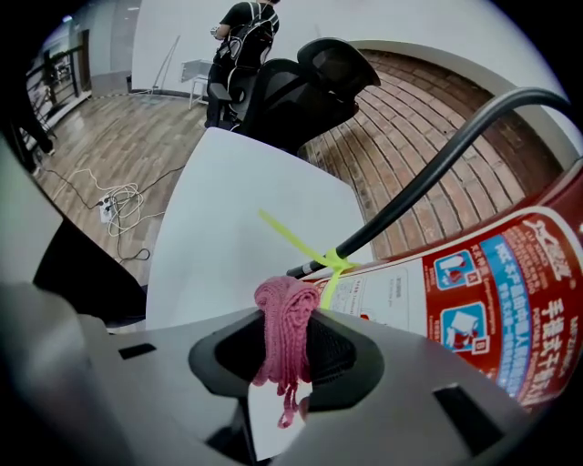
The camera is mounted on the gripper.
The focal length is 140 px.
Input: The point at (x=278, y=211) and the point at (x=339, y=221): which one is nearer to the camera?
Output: The point at (x=278, y=211) is nearer the lens.
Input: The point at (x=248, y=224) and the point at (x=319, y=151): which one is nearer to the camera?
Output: The point at (x=248, y=224) is nearer the lens.
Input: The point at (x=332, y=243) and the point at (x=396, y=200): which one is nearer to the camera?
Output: The point at (x=396, y=200) is nearer the lens.
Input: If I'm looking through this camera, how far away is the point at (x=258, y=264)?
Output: I'd say 23.8 cm.
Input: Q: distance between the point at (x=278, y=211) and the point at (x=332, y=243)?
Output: Estimated: 16.6 cm.
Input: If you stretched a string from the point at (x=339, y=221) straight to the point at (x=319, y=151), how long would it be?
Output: Straight line: 70.1 cm.
